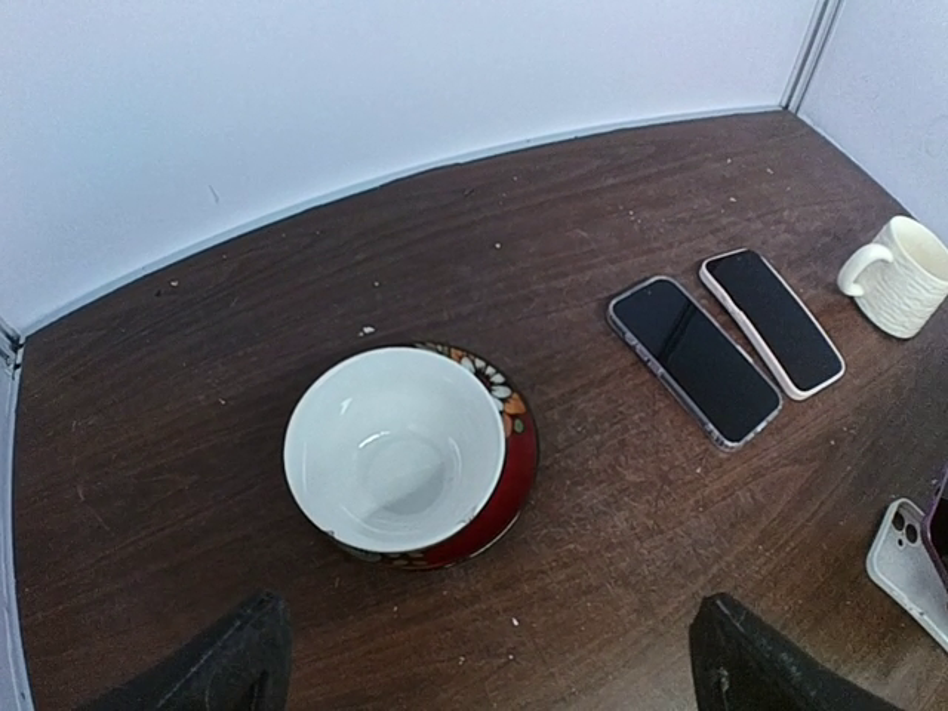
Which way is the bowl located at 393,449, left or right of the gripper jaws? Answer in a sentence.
I'm going with left.
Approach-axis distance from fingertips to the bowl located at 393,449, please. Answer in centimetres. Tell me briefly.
18.7 cm more.
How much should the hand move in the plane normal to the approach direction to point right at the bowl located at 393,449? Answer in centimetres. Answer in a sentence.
Shift 6.0 cm to the left and 7.9 cm down.
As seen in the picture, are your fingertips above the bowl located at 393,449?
No.
